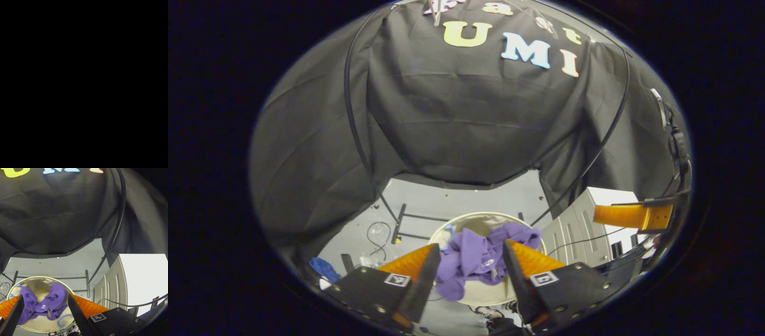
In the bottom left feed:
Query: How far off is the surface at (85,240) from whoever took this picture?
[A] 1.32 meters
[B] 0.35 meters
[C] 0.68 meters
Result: [A]
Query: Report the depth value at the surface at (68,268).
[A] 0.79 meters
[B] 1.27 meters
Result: [B]
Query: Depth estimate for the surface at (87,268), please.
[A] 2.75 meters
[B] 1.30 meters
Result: [B]
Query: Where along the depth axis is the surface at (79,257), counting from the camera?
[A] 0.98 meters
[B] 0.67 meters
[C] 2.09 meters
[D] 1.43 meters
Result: [D]
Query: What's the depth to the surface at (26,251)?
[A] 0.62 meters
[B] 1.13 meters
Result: [B]
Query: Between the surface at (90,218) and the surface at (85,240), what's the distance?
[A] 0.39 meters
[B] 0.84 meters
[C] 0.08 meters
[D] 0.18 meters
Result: [A]
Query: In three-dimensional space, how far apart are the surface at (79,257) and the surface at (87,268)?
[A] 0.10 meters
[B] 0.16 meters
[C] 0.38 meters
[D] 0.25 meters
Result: [D]
